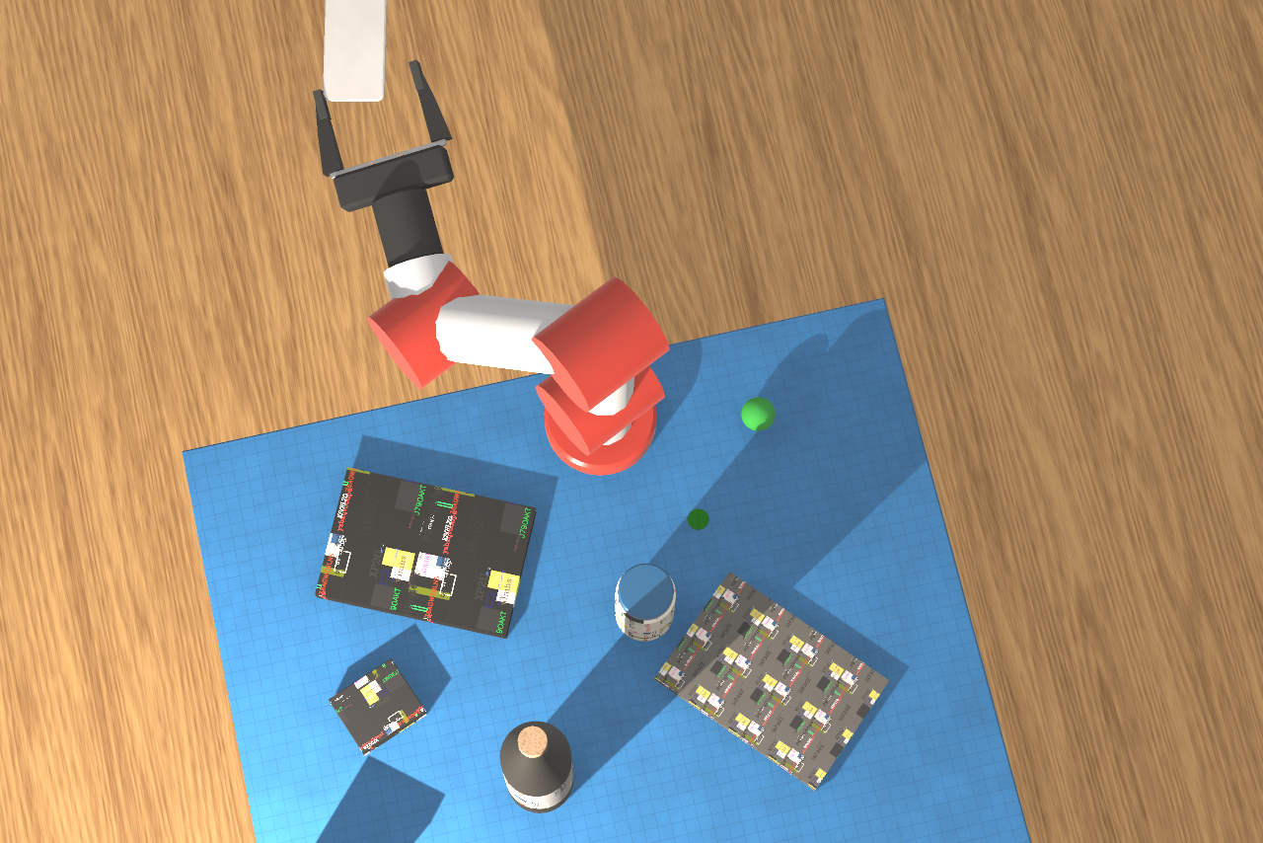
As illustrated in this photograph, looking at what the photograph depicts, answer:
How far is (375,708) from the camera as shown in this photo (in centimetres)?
289.1

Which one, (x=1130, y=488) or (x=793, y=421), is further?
(x=1130, y=488)

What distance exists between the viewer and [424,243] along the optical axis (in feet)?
9.21

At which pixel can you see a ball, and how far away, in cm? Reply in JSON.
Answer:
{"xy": [758, 414], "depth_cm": 297.4}

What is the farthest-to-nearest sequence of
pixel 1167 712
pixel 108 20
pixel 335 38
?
1. pixel 108 20
2. pixel 1167 712
3. pixel 335 38

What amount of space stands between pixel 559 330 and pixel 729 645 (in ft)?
1.56

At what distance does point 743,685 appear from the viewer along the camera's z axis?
2.92 meters

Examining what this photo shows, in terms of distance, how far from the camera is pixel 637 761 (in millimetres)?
2905

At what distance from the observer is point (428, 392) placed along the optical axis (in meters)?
3.94

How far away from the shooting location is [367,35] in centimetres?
285.1

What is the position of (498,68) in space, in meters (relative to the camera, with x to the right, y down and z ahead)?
(-0.212, -0.563, 4.085)

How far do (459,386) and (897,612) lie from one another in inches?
46.34

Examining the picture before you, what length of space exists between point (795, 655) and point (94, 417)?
144.9 centimetres

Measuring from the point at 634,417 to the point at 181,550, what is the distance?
4.029 ft

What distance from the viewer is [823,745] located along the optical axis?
2.90 meters

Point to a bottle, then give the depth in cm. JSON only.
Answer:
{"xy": [537, 766], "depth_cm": 266.8}

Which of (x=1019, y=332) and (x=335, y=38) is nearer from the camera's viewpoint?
(x=335, y=38)

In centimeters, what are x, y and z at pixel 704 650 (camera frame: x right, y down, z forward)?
(8.3, 26.1, 292.8)

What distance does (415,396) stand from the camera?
3.94 meters
